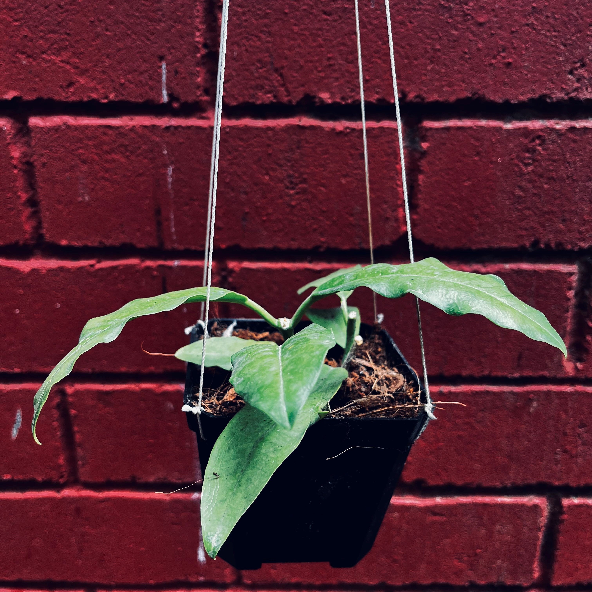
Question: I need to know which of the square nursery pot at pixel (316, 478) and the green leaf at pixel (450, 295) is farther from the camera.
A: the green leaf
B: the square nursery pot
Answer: B: the square nursery pot

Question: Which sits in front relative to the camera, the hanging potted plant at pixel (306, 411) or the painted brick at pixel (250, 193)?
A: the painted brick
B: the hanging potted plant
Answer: B: the hanging potted plant

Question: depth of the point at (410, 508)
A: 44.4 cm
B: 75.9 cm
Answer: A: 44.4 cm

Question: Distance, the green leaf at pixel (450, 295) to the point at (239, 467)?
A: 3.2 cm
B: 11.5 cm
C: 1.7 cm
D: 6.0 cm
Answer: B: 11.5 cm

